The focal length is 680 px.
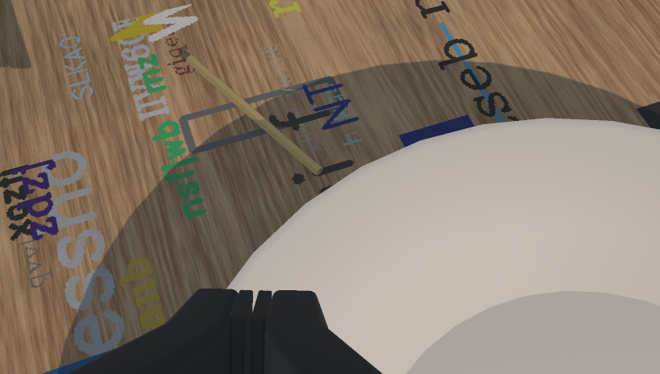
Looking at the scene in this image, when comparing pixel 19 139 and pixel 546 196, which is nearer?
pixel 546 196

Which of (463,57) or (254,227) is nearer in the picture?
(254,227)

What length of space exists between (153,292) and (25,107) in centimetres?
9.1

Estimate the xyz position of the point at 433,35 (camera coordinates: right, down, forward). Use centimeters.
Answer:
(4.2, -6.1, 27.2)

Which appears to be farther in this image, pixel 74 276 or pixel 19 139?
pixel 19 139

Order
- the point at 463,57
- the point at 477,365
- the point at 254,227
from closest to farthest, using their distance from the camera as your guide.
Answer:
the point at 477,365
the point at 254,227
the point at 463,57

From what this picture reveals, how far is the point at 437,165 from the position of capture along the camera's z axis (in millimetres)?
216

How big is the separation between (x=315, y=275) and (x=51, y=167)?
0.10 m

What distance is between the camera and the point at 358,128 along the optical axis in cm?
24.8

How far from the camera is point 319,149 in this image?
9.54 inches

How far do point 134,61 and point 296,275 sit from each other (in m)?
0.12

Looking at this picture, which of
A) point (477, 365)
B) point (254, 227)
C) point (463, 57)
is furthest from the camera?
point (463, 57)

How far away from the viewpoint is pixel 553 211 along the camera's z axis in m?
0.22

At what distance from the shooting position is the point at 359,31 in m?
0.27

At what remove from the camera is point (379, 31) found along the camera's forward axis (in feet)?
0.89

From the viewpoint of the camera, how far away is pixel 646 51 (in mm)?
272

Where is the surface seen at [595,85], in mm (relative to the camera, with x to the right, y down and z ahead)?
(103, -39, 262)

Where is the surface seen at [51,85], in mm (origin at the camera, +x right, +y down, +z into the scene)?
(-104, -38, 253)

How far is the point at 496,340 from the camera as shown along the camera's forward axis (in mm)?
204

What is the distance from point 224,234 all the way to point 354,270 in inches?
1.90

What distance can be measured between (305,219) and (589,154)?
0.318 feet

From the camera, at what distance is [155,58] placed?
0.857ft

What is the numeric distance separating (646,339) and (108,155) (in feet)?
0.61
